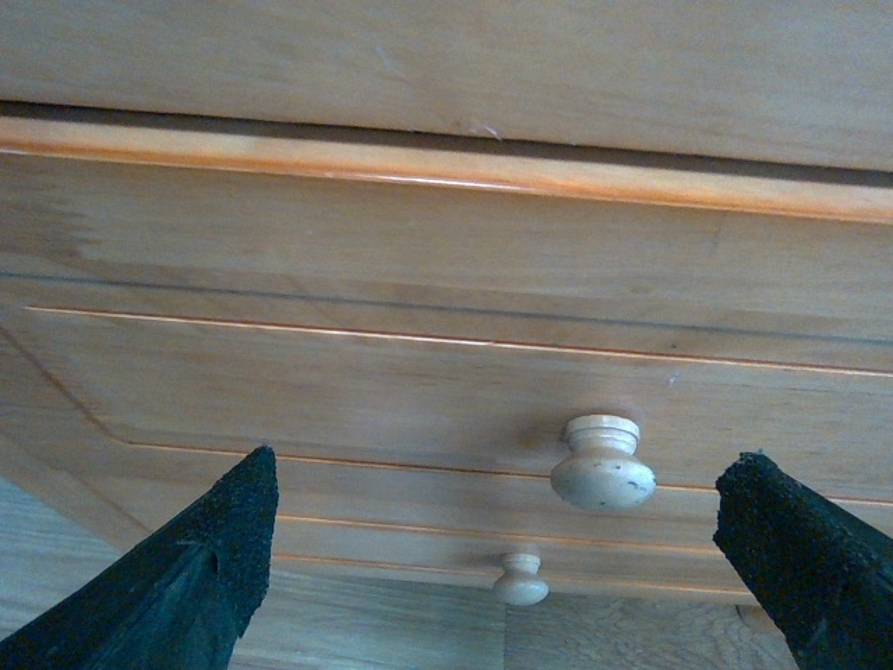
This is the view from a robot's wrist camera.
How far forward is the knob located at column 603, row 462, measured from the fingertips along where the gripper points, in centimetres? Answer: 1.8 centimetres
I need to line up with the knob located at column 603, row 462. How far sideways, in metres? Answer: 0.027 metres right
